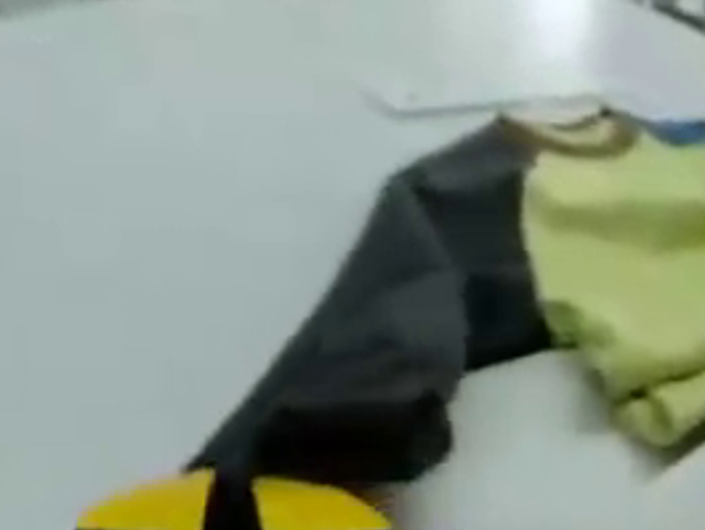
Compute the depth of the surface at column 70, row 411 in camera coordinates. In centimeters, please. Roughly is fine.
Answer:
20 cm
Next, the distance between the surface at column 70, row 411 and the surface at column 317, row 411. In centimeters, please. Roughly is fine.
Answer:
13 cm
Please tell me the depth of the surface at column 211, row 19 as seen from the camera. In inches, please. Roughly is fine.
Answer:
25 in
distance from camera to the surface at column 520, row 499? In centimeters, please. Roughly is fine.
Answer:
19 cm
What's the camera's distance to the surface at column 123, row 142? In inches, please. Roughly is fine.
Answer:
15 in
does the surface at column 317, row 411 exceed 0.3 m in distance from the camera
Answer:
No
